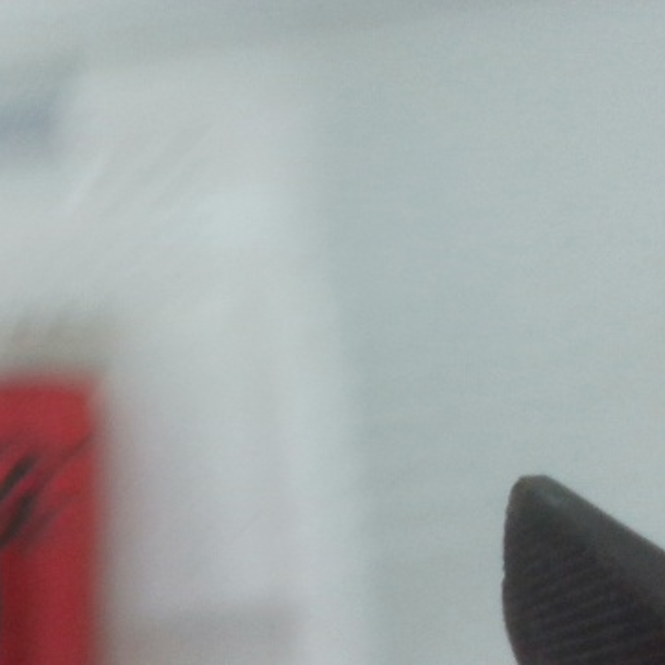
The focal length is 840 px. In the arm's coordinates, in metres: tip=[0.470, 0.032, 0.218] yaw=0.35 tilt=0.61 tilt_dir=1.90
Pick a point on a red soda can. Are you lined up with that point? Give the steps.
Red soda can: pixel (24, 499)
Where the gripper would land, going straight down: (236, 547)
Offset right in the image ≈ -0.068 m
Offset up in the image ≈ 0.017 m
Image right, in the arm's axes = (cos(yaw), sin(yaw)) = (cos(0.35), sin(0.35)) = (0.939, 0.343)
Image up, in the arm's axes = (-sin(yaw), cos(yaw)) = (-0.343, 0.939)
Move = offset right · image right + offset up · image up = -0.068 · (0.939, 0.343) + 0.017 · (-0.343, 0.939) = (-0.070, -0.007) m
New position = tip + move = (0.470, 0.032) + (-0.070, -0.007) = (0.400, 0.025) m
Length of the move = √((-0.070)² + (-0.007)²) = 0.070 m
Lined up (within 0.02 m)? 0.070 ≥ 0.02, so no
